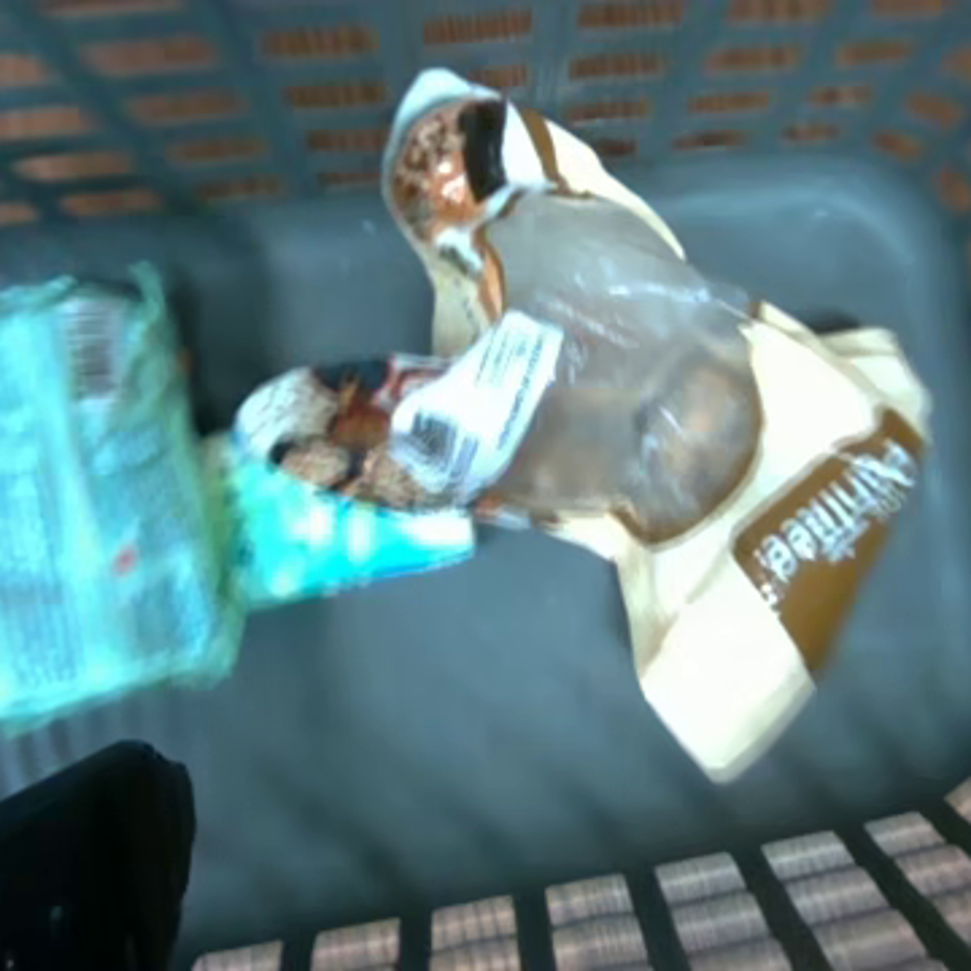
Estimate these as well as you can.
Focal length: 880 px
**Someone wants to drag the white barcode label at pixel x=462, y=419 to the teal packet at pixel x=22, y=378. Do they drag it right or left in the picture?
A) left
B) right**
A)

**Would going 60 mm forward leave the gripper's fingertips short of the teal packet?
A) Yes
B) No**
A)

